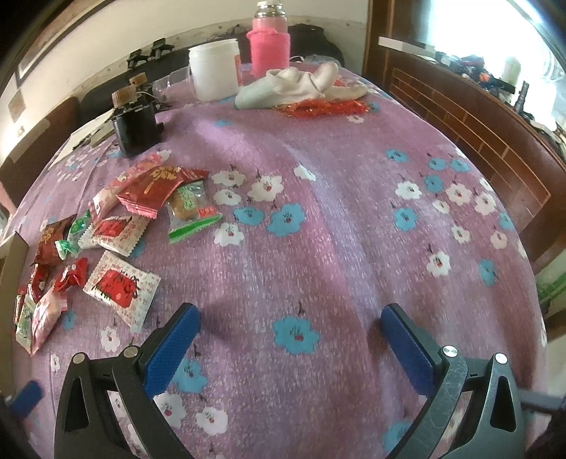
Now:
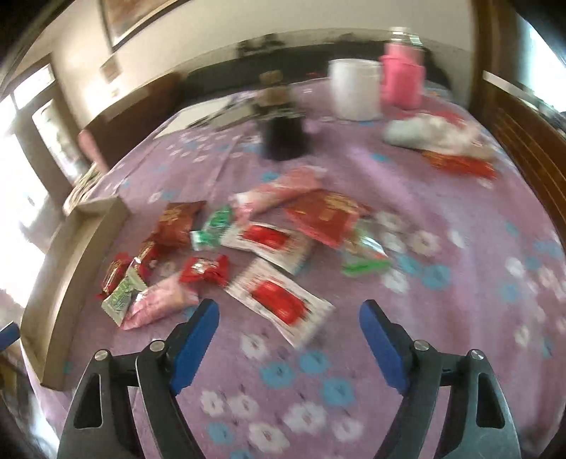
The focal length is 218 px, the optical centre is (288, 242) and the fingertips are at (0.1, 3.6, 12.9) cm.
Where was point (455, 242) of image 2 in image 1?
[303, 177]
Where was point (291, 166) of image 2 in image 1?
[142, 158]
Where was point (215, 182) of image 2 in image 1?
[83, 193]
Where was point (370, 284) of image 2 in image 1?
[200, 245]
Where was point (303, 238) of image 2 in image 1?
[137, 218]
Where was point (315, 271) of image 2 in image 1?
[148, 248]
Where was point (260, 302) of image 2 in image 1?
[103, 292]
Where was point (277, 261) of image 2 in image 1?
[115, 247]
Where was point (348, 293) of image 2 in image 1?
[177, 260]
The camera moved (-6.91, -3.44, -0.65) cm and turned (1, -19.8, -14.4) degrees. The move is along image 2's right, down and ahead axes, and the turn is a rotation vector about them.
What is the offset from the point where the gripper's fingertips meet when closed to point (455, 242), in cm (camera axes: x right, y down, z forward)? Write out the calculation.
Match in image 1: (303, 177)
Lens distortion: too large to triangulate
Depth by eye ≈ 14.7 cm
Right of the camera ≈ 14.5 cm
Down from the camera ≈ 0.0 cm
Offset = (right, down, depth) − fingertips = (14.5, 0.0, 14.7) − (0.1, 3.6, 12.9) = (14.4, -3.6, 1.8) cm
Between the fingers? no
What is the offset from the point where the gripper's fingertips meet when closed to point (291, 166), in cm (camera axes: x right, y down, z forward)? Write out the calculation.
Match in image 1: (142, 158)
Lens distortion: too large to triangulate
Depth by eye ≈ 25.3 cm
Right of the camera ≈ 0.4 cm
Down from the camera ≈ -9.2 cm
Offset = (right, down, depth) − fingertips = (0.4, -9.2, 25.3) − (0.1, 3.6, 12.9) = (0.3, -12.8, 12.4) cm
Between the fingers? no
